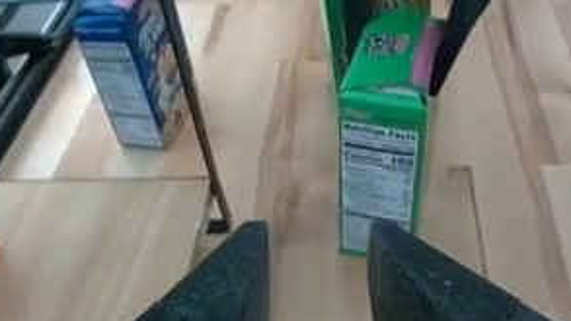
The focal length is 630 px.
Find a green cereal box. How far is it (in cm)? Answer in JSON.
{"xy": [384, 100], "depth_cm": 27.8}
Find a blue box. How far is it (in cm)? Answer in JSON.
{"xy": [121, 24], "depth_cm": 40.9}
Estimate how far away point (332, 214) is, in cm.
41.2
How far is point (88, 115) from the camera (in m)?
0.528
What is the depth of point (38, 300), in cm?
34.0
